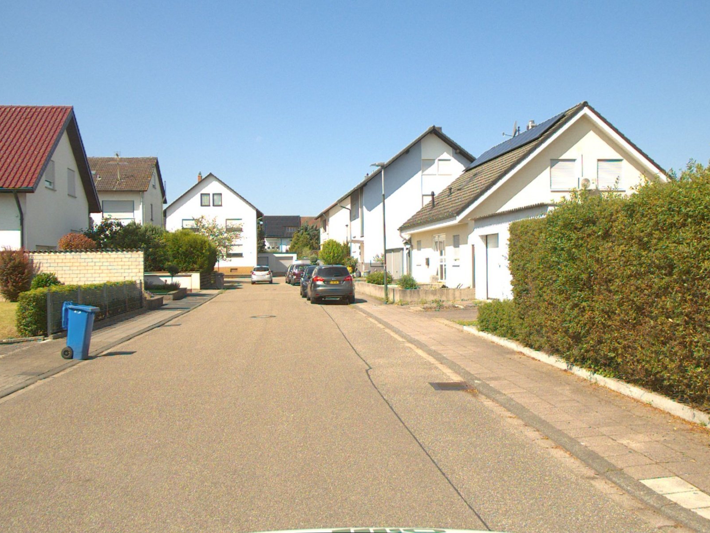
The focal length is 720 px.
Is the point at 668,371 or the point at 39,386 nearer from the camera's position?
the point at 668,371

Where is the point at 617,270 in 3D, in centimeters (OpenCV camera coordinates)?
(286, 4, 781)

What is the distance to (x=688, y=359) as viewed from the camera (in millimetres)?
6711

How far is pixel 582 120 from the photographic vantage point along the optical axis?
30063 mm

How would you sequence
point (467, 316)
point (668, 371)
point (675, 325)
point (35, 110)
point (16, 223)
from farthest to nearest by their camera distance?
point (35, 110)
point (16, 223)
point (467, 316)
point (668, 371)
point (675, 325)

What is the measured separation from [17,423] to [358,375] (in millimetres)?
4463

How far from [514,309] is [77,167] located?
28.7 metres

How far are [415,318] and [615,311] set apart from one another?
1120 centimetres

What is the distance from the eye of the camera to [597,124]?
2995 cm

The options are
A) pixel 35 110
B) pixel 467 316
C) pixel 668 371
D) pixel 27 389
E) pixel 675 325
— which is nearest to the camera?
pixel 675 325

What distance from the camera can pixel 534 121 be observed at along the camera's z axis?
36354 mm

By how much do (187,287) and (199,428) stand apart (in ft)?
104

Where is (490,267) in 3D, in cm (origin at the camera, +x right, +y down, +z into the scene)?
(495, 4, 2617)

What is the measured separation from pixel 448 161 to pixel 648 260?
5074cm

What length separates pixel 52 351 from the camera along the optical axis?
1311 cm

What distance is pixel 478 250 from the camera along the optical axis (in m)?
26.5

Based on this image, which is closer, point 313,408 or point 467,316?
point 313,408

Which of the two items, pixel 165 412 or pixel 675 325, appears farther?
pixel 165 412

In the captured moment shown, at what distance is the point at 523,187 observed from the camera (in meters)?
29.8

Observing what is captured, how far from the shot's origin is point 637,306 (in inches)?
299

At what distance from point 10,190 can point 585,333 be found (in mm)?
24231

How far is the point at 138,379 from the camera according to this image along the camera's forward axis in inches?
391

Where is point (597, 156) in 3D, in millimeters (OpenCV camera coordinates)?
(10215, -4399, 30170)
